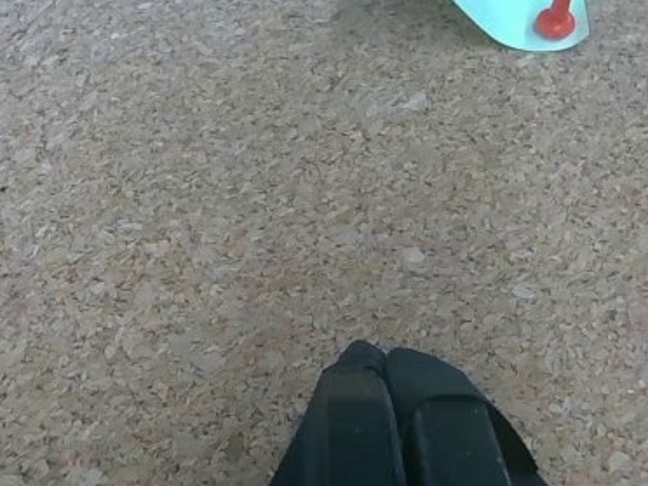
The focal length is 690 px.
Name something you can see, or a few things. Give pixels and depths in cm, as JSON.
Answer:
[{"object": "single red pushpin", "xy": [561, 0], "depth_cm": 14.2}]

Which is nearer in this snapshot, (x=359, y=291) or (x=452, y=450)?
(x=452, y=450)

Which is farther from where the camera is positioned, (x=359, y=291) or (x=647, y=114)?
(x=647, y=114)

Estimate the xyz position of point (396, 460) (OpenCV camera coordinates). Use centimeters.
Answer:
(0.8, 2.3, 6.9)

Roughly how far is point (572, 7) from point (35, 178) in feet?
0.378

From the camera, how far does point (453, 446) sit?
6.9 cm

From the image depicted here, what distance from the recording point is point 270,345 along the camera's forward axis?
0.109 m

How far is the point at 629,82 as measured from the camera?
140mm

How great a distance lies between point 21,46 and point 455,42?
3.64 inches

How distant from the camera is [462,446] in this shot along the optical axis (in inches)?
2.74

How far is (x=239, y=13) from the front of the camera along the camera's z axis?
0.155m

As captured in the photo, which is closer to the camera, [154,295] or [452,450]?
[452,450]

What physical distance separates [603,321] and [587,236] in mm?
17

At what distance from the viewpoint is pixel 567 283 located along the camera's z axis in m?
0.114

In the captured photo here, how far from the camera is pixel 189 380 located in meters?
0.105

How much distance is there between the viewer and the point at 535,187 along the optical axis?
0.125 m

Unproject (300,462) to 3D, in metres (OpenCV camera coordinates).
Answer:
(-0.003, 0.025, 0.075)

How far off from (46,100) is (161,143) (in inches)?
1.10
